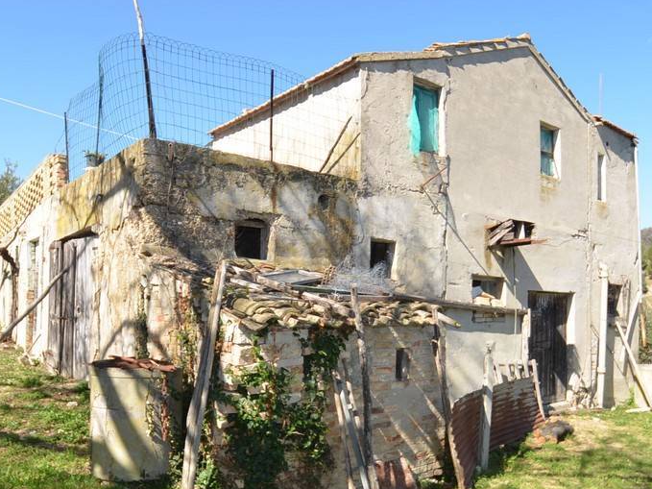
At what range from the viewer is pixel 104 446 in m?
5.45

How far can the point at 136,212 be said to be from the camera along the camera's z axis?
23.1 feet

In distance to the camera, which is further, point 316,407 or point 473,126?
point 473,126

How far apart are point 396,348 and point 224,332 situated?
2.12 m

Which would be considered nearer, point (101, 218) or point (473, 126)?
point (101, 218)

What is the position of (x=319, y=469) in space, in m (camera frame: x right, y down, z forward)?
(-0.07, 2.23, 5.72)

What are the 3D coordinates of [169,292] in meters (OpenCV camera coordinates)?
(-1.69, 0.52, 6.29)

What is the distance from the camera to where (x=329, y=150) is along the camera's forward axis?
9689 mm

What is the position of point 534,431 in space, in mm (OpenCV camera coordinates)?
(3506, 3163, 9840)

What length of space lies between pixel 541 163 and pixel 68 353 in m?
10.2

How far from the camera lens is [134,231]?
7060 mm

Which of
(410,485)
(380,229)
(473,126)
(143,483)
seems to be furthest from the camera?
(473,126)

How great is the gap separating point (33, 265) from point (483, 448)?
9253mm

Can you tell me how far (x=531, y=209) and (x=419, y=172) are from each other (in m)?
3.56

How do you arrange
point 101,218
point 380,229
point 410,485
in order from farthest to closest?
point 380,229, point 101,218, point 410,485

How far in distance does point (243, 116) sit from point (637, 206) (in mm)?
10453

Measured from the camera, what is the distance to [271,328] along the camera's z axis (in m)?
5.58

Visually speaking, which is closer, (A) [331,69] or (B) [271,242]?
(B) [271,242]

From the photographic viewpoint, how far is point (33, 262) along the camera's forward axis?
11828mm

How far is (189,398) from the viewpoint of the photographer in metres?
5.79

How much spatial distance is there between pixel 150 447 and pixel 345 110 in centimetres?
617

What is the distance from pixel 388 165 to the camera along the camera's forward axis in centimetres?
969

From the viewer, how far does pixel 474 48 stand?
11414mm
